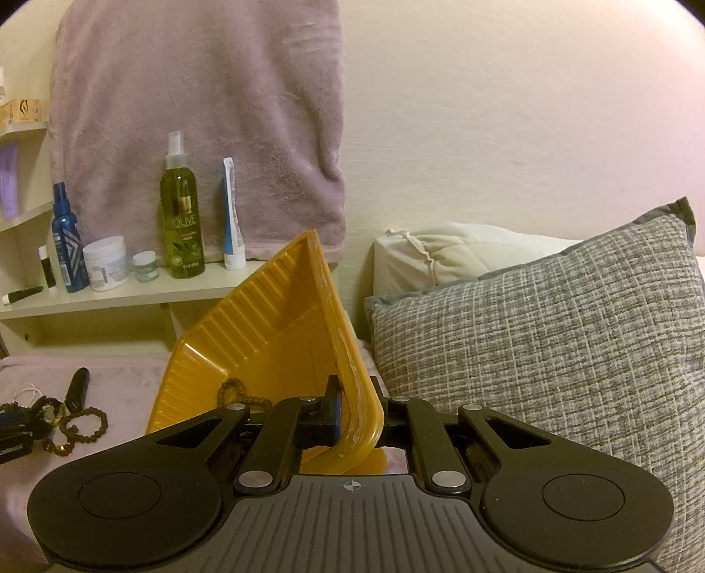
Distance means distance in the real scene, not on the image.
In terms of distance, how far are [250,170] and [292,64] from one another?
0.14 meters

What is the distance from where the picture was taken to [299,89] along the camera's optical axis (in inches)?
12.86

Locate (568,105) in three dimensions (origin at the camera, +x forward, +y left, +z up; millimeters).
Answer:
(437, -417, 376)

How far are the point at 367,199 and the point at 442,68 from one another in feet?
0.79

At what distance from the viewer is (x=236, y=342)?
1.088 feet

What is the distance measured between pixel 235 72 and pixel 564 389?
46.3 centimetres

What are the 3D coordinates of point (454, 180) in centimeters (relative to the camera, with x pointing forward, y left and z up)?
(47.2, -16.3, 19.0)

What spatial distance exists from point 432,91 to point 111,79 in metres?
0.45

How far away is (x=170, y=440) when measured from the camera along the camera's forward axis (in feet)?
0.20

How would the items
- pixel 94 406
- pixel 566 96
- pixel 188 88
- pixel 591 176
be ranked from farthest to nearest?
1. pixel 591 176
2. pixel 566 96
3. pixel 188 88
4. pixel 94 406

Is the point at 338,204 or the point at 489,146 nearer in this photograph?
the point at 338,204

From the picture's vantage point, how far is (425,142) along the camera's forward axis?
0.44 m

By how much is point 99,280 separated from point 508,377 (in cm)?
46.0

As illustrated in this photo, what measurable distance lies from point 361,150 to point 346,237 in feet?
0.43

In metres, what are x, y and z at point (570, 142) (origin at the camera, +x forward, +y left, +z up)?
(0.474, -0.428, 0.309)

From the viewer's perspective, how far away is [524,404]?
0.22 m

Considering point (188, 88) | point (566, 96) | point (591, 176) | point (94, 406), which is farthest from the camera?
point (591, 176)

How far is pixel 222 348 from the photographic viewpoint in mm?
333

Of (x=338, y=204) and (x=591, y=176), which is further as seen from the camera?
(x=591, y=176)

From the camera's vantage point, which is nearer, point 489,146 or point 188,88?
point 188,88

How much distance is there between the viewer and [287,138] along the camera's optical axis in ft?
1.15

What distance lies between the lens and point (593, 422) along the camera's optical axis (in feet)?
0.59

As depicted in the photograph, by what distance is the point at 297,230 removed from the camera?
411 mm
